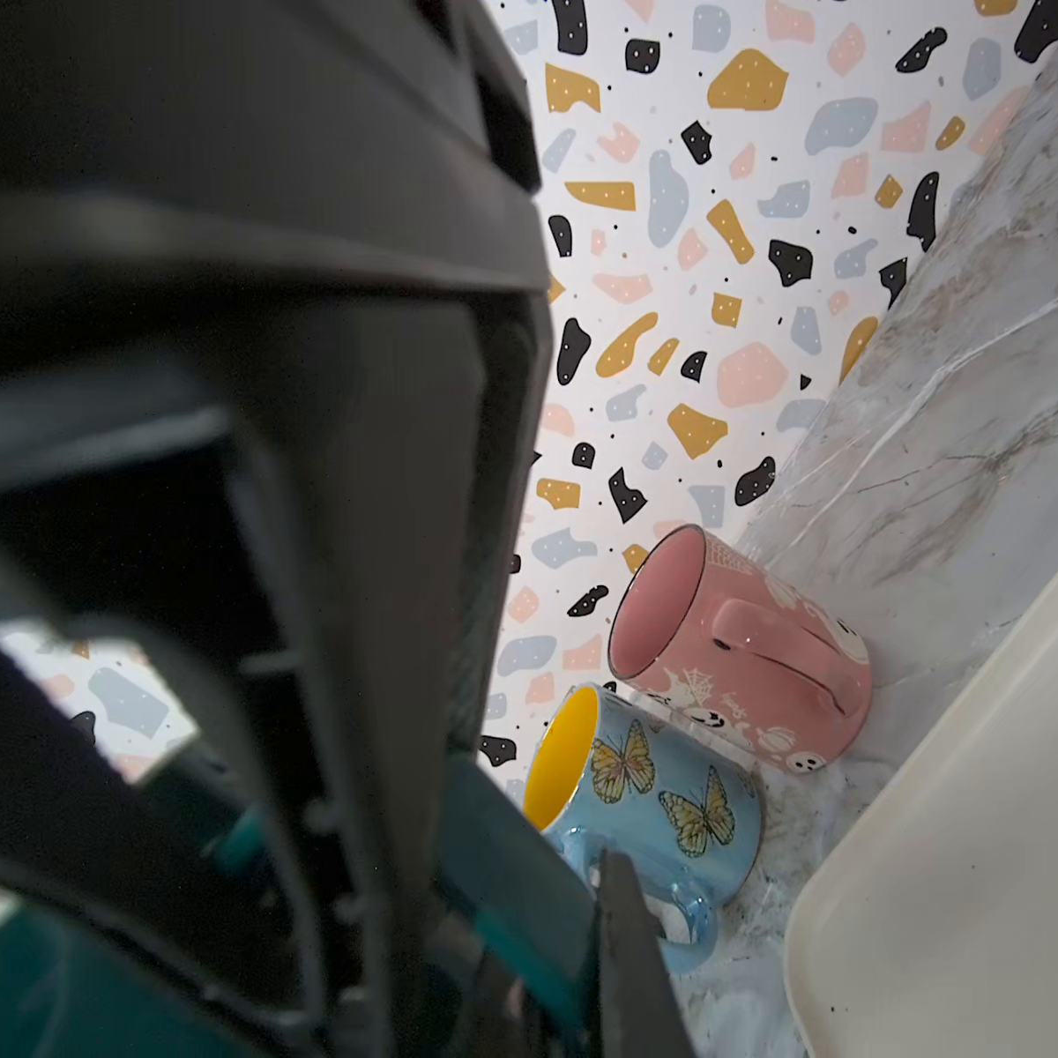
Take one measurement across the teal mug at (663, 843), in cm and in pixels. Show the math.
Real size ≈ 13.2 cm
Edges: (534, 765), (737, 889)
Size in the image = √((737 − 534)² + (889 − 765)²) = 238 px
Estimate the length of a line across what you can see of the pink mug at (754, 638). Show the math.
Real size ≈ 7.7 cm
Edges: (705, 724), (786, 585)
Size in the image = √((786 − 705)² + (724 − 585)²) = 161 px
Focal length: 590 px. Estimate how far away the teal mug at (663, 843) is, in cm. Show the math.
Distance = focal length × real size / size in the image = 590 × 13.2 / 238 = 32.7 cm
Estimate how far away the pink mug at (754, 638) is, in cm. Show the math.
Distance = focal length × real size / size in the image = 590 × 7.7 / 161 = 28.2 cm
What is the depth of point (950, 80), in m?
0.48
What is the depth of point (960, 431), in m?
0.34
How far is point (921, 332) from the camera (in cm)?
42.7
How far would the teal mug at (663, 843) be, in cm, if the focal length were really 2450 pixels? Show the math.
Distance = focal length × real size / size in the image = 2450 × 13.2 / 238 = 135.9 cm
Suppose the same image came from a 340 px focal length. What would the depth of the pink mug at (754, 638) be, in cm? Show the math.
Distance = focal length × real size / size in the image = 340 × 7.7 / 161 = 16.3 cm
